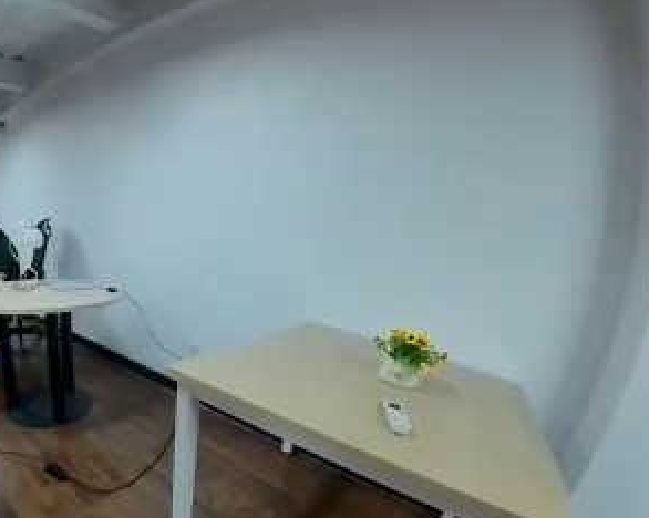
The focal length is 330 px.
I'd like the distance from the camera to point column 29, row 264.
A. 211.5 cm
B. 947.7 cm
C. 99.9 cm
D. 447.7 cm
A
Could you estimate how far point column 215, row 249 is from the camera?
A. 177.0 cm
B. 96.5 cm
A
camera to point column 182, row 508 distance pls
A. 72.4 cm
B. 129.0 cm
A
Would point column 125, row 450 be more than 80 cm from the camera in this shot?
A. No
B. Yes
B
